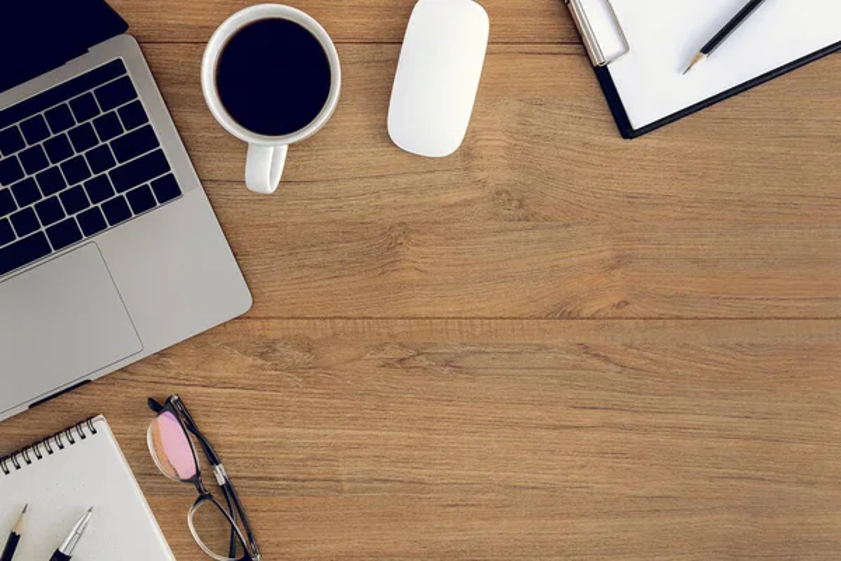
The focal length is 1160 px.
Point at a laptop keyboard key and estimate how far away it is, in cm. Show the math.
Pixel: (139, 171)
Endpoints: (112, 183), (166, 159)
Apparent size = sqrt((166 - 112)**2 + (183 - 159)**2) = 59 px
Physical size ~ 3.9 cm
Depth = focal length * physical size / apparent size = 1160 * 3.9 / 59 = 76.7 cm
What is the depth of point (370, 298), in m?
0.813
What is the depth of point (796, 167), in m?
0.805
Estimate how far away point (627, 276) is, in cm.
81.5
